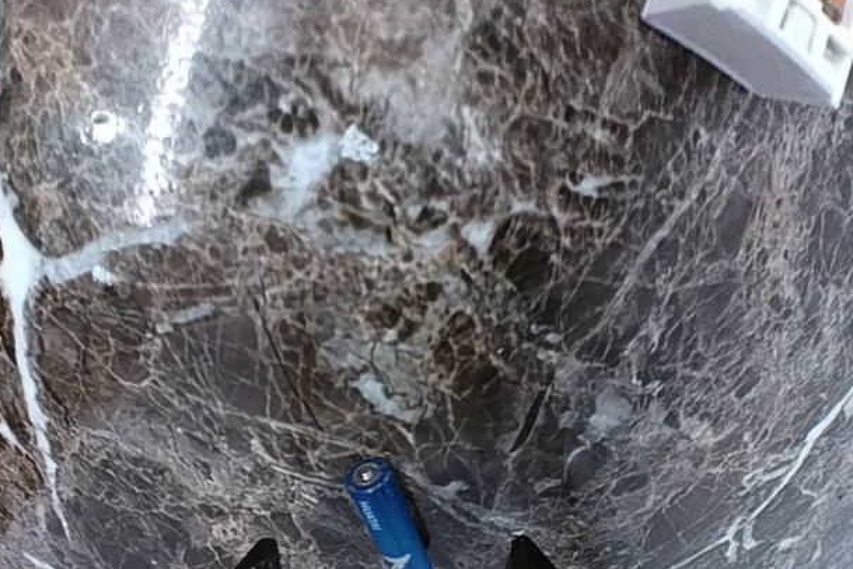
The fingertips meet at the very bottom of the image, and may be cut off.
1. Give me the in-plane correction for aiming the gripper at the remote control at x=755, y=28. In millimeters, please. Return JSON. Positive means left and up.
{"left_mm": -46, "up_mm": 103}
